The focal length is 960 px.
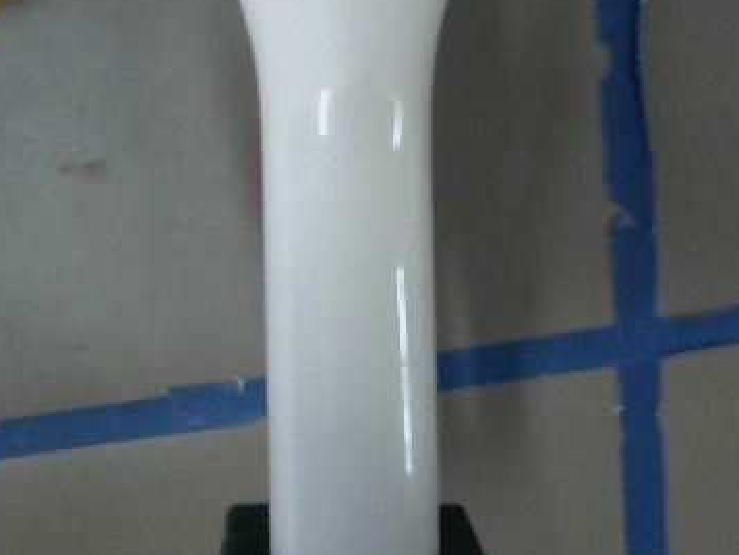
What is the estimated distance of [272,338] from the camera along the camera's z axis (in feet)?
0.446

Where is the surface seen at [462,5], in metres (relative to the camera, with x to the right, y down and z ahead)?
(0.018, -0.052, 0.183)

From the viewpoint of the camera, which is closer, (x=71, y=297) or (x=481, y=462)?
(x=71, y=297)

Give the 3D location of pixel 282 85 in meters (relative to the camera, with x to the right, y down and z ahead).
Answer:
(-0.012, -0.027, 0.132)

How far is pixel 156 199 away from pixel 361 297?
0.075 meters

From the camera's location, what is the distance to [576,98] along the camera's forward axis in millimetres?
193

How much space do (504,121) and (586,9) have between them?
0.086 feet

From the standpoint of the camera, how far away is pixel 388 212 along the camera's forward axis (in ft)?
0.433

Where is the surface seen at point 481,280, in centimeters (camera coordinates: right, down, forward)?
(2.3, 0.1, 20.6)

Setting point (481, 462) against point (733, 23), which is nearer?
point (733, 23)

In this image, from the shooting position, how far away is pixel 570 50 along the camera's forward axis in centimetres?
18.9

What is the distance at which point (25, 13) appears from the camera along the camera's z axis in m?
0.174

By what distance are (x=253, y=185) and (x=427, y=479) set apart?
7.9cm

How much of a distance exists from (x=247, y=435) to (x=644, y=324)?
9.0 cm

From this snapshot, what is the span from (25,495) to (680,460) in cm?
14.9

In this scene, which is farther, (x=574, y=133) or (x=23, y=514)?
(x=23, y=514)

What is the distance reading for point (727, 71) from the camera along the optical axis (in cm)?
19.4

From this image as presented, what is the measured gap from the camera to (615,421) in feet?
0.732

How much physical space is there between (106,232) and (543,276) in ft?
0.302

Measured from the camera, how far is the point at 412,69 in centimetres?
13.3

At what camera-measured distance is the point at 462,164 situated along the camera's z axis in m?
0.196
